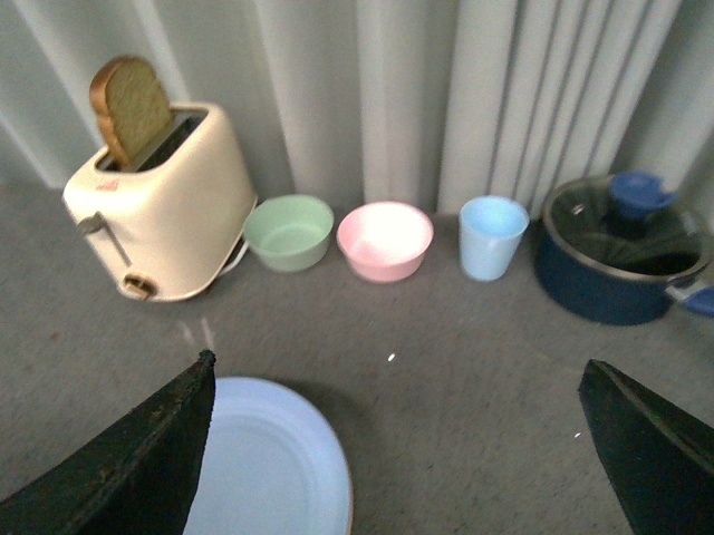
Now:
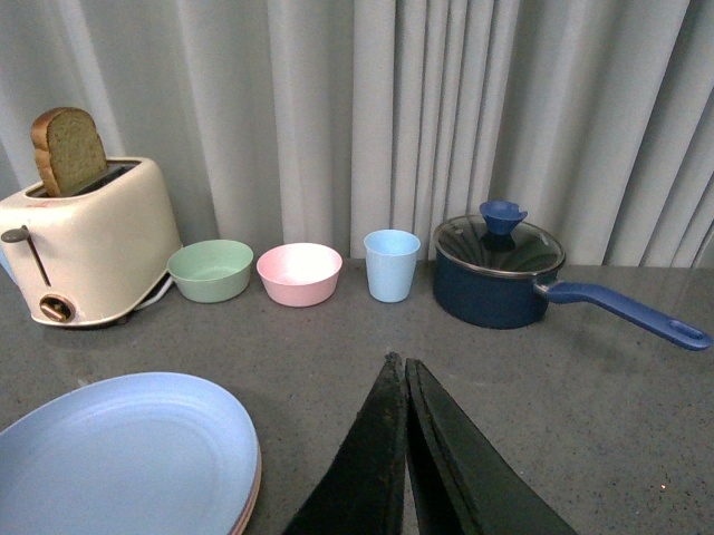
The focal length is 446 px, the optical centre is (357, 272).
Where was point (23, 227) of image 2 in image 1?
[98, 214]
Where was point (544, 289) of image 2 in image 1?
[680, 295]
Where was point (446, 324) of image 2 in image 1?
[548, 315]
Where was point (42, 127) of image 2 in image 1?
[101, 90]
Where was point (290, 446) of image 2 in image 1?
[378, 462]
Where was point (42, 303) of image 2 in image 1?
[126, 281]
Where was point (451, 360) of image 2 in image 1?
[552, 365]
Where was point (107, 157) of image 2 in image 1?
[171, 104]
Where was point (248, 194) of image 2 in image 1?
[325, 141]
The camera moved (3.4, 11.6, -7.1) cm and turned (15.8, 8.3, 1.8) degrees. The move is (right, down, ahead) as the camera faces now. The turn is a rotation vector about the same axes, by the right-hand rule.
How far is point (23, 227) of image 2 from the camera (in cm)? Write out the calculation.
Match in image 1: (98, 214)
Lens distortion: small
With the camera's turn undone = (98, 214) rotated by (-15.8, -8.3, -1.8) degrees = (1, 349)
Parallax in y = 349 - 227 = 122 px
Pixels from centre = 349 - 272 = 77 px
Depth = (focal length · move down - pixels from centre · move ahead) / parallax = (446 · 11.6 - 77 · (-7.1)) / 122 = (5173.6 - (-546.7)) / 122 = 5720.3 / 122 = 46.9 cm
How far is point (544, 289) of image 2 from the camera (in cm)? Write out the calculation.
Match in image 1: (680, 295)
Lens distortion: small
With the camera's turn undone = (680, 295) rotated by (-15.8, -8.3, -1.8) degrees = (605, 407)
Parallax in y = 407 - 289 = 118 px
Pixels from centre = 407 - 272 = 135 px
Depth = (focal length · move down - pixels from centre · move ahead) / parallax = (446 · 11.6 - 135 · (-7.1)) / 118 = (5173.6 - (-958.5)) / 118 = 6132.1 / 118 = 52.0 cm
